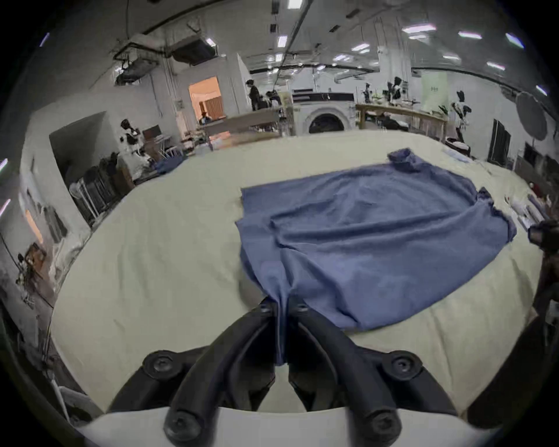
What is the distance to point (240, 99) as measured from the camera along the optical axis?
460.5 cm

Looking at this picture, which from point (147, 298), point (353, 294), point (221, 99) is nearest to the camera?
point (353, 294)

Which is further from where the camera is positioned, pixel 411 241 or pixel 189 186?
pixel 189 186

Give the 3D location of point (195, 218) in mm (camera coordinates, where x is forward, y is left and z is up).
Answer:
(326, 180, 11)

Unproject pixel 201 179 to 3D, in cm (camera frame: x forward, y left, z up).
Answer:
(50.9, 26.4, 15.0)

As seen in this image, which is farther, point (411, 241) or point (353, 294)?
point (411, 241)

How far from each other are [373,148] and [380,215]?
467mm

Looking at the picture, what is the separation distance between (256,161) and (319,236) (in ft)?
1.413

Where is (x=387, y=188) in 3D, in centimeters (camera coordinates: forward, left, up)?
(29.2, -22.2, 7.3)

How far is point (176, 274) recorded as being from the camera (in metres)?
0.219

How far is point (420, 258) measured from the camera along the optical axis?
0.169 m

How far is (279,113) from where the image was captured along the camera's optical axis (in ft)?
4.240

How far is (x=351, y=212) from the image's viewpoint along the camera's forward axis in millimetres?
251

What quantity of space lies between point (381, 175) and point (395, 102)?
4.550 metres

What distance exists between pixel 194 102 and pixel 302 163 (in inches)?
259.38

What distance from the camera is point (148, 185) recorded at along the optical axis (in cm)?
62.5

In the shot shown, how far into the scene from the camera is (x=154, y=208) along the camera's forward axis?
1.360ft

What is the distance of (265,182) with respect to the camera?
40.3 centimetres

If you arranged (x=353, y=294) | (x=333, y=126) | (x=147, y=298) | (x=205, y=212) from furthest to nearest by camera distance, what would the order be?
(x=333, y=126)
(x=205, y=212)
(x=147, y=298)
(x=353, y=294)

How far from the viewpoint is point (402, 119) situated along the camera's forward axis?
2.994m

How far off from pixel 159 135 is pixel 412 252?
5.982 m

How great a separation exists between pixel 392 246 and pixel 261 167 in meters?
0.422

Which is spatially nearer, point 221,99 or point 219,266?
point 219,266
